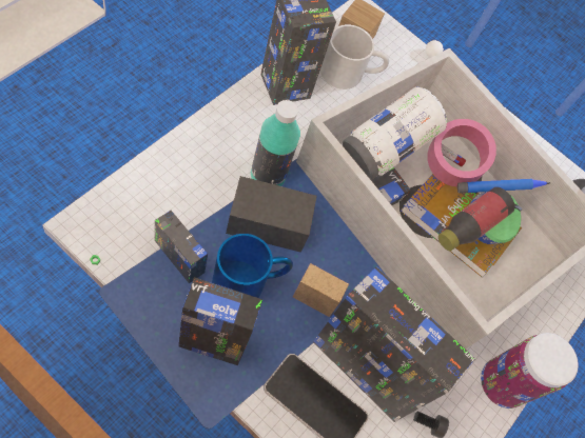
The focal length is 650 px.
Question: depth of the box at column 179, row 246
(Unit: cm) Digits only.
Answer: 90.2

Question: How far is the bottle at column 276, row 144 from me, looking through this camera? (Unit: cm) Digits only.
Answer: 93.9

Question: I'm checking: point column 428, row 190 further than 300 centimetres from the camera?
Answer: nope

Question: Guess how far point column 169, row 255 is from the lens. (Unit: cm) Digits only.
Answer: 95.3

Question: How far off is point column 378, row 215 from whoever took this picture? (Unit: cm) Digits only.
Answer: 95.3

